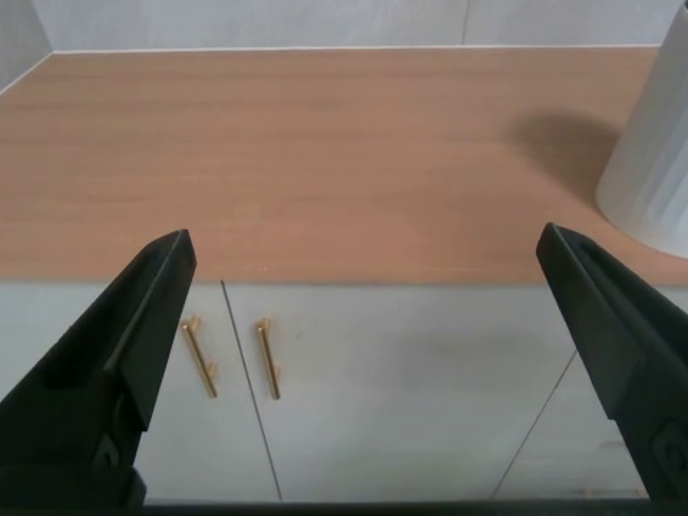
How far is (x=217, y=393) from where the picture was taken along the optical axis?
1.931ft

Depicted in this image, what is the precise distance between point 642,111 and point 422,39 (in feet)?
1.761

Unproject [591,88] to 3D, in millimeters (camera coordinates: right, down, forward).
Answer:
(406, -279, 769)

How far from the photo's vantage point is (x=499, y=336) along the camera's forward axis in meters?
0.537

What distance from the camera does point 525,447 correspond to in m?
0.790

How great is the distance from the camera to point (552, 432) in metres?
0.737

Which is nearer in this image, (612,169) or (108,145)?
(612,169)

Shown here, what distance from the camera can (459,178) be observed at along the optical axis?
56.3 centimetres

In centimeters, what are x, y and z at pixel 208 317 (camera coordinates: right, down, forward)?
(-14.9, 6.5, 50.7)

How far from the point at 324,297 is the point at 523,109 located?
45.9 cm

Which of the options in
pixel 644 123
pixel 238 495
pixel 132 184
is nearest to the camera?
pixel 644 123

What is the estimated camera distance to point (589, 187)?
0.554 meters

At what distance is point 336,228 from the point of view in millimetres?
490

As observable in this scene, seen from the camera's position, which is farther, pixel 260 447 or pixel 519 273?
pixel 260 447

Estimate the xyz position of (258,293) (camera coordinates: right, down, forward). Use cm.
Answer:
(-8.7, 3.6, 47.4)

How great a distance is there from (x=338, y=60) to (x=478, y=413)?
0.645 metres

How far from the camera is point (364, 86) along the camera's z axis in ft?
2.505

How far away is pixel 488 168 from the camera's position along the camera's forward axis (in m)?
0.584

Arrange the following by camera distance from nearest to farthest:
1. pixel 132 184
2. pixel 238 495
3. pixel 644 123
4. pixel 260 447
pixel 644 123 < pixel 132 184 < pixel 260 447 < pixel 238 495

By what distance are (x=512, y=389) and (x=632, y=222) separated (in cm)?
27.1

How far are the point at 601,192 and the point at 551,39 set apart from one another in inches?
20.07

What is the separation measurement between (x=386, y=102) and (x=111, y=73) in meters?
0.489

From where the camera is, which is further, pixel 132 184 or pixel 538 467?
pixel 538 467
